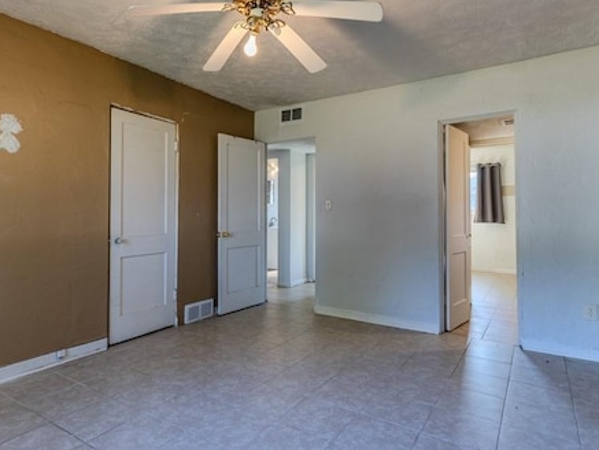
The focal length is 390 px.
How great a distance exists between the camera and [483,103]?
11.8ft

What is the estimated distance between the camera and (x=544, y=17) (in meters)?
2.63

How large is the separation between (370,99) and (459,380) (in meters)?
2.81

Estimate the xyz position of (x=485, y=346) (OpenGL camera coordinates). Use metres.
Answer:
(1.63, -1.06, -3.52)

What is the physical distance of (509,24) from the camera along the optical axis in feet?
8.92

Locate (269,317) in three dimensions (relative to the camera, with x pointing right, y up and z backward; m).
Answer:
(-0.35, -1.02, -4.36)

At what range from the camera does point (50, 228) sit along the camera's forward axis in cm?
283

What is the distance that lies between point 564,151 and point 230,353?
322cm

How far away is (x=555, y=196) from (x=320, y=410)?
2.61m

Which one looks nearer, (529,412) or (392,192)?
(529,412)

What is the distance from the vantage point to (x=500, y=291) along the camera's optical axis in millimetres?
6001

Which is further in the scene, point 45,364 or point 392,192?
point 392,192

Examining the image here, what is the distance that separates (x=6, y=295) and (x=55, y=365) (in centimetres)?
66

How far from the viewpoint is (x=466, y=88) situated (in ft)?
12.0

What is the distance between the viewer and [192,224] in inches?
162

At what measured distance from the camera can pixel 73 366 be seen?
2875 millimetres

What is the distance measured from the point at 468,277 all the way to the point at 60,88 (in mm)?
4399

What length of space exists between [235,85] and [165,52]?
3.12ft

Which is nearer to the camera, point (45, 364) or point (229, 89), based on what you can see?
point (45, 364)

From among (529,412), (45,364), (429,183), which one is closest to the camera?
(529,412)

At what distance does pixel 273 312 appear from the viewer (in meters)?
4.60

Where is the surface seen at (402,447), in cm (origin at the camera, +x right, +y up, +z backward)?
(51, -110, -200)

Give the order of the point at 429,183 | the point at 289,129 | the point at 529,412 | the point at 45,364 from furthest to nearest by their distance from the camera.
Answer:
the point at 289,129 > the point at 429,183 > the point at 45,364 > the point at 529,412
